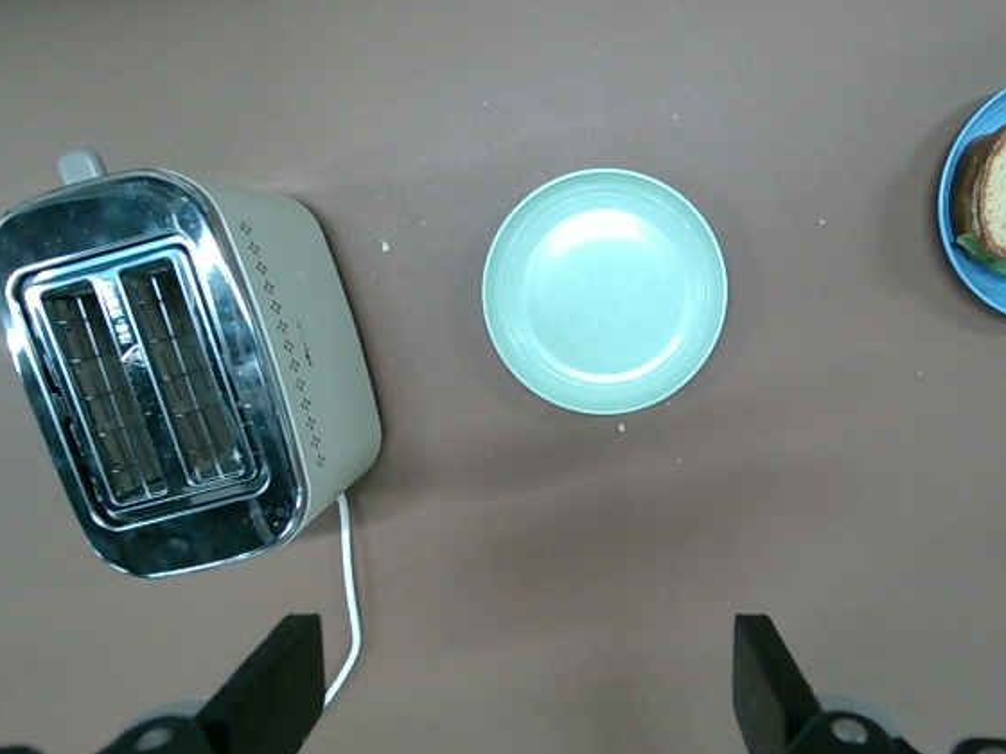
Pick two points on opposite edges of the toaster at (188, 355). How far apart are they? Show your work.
Physical span ≈ 24.2 cm
Endpoints: (125, 173), (258, 553)
Apparent span = √((258 - 125)² + (553 - 173)²) = 403 px
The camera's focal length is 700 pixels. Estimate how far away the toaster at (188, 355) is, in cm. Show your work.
Depth = focal length × physical span / apparent span = 700 × 24.2 / 403 = 42.0 cm
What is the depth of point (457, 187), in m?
0.579
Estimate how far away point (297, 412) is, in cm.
44.4
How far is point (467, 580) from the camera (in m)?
0.629
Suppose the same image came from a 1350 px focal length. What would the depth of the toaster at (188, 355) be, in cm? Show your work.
Depth = focal length × physical span / apparent span = 1350 × 24.2 / 403 = 81.1 cm
